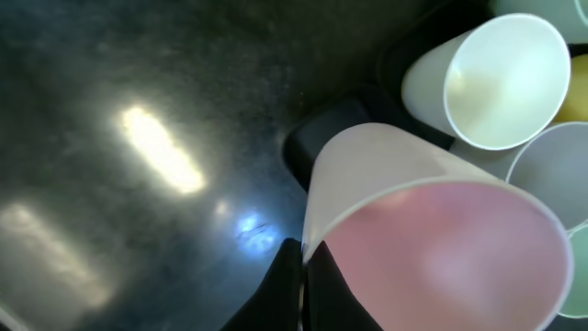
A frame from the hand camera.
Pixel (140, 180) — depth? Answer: 0.250 meters
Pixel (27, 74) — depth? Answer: 0.225 meters
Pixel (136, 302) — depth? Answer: 0.271 meters
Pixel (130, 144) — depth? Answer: 0.244 meters
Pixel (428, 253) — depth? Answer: 0.142 meters
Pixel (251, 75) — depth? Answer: 0.244 meters
